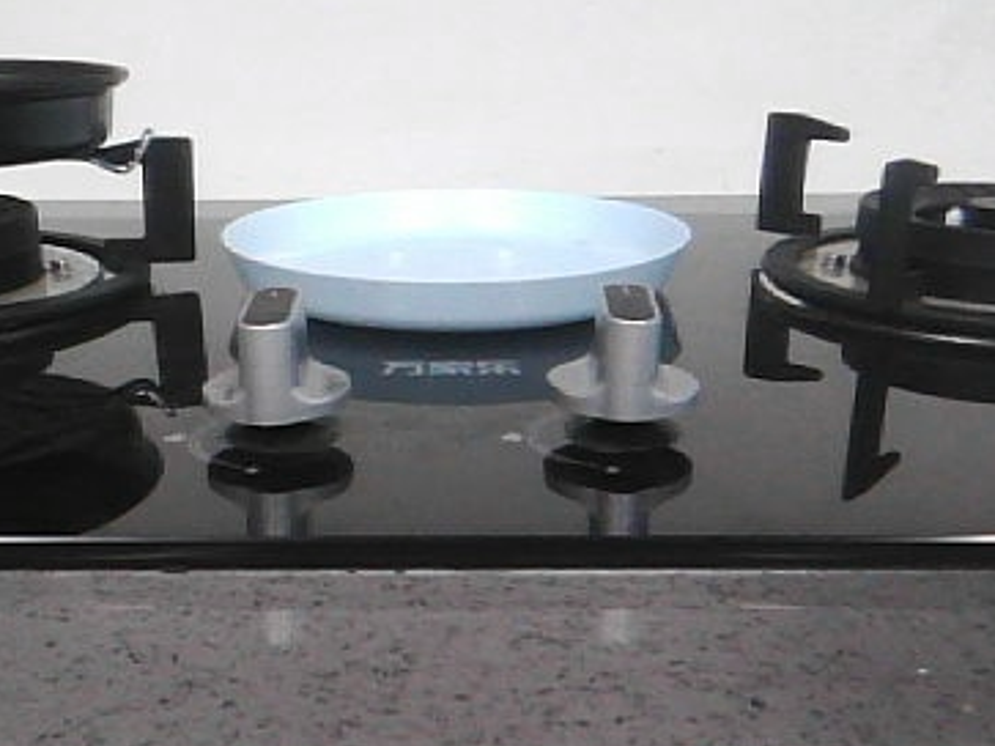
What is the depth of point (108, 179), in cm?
78.9
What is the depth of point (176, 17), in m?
0.756
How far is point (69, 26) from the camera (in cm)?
75.9
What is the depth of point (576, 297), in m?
0.461
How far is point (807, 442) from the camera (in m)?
0.835
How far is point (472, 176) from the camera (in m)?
0.779
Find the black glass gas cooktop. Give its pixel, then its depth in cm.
(448, 451), 84.8 cm
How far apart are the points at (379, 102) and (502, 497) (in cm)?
25.0
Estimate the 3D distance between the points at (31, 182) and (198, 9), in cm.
14.1
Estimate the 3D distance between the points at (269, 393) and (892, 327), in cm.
23.6
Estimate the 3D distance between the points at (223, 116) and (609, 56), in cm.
22.2
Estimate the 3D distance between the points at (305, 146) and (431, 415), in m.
0.177
